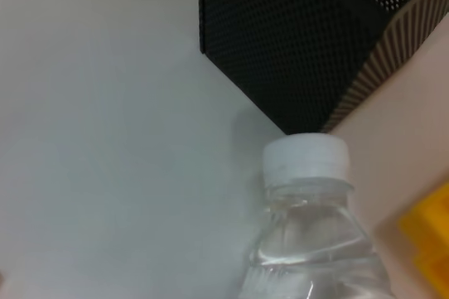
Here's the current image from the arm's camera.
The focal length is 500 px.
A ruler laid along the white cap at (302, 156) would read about 31 millimetres.
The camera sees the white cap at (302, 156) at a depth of 184 millimetres.
